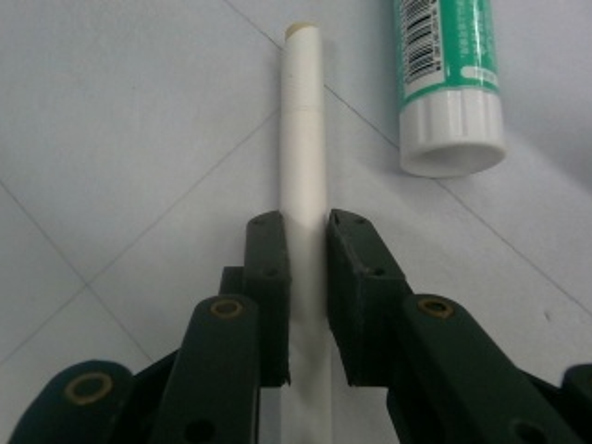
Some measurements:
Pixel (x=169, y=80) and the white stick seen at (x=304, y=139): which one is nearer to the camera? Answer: The white stick seen at (x=304, y=139).
